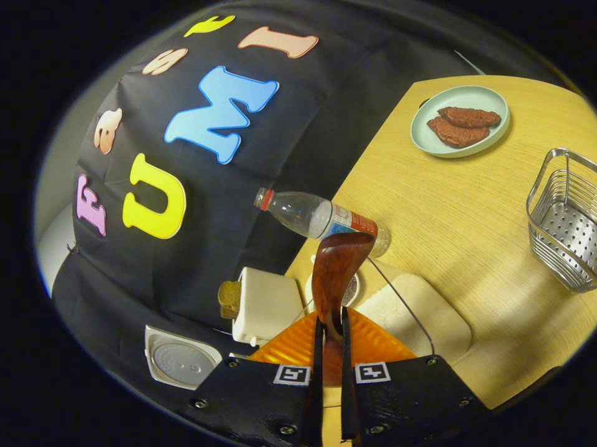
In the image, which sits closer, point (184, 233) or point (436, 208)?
point (436, 208)

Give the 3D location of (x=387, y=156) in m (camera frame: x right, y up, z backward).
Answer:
(0.199, 0.179, -0.402)

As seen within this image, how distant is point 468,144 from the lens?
0.609ft

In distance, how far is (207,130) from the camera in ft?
1.77

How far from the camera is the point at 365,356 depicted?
0.07 m

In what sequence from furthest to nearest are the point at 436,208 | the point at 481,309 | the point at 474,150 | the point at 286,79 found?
the point at 286,79, the point at 436,208, the point at 474,150, the point at 481,309

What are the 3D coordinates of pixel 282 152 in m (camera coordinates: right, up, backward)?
(-0.055, 0.249, -0.584)

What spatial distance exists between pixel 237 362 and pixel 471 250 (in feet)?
0.85

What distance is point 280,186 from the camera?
2.079 feet

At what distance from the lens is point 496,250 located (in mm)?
135

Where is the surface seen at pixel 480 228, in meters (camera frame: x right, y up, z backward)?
(0.215, -0.006, -0.164)

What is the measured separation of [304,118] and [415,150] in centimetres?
36.7

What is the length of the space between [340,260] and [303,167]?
557 millimetres

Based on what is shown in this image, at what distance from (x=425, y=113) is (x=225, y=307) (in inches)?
25.34

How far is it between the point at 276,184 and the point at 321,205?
395mm

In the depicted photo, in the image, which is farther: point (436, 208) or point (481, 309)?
point (436, 208)

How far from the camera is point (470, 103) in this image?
17.9cm

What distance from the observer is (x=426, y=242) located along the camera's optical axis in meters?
0.24

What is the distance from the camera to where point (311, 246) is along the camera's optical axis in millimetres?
563

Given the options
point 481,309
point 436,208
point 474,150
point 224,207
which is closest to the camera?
point 481,309

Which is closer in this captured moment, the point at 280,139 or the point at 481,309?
the point at 481,309

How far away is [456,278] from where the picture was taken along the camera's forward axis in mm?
175

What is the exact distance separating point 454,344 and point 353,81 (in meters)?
0.75
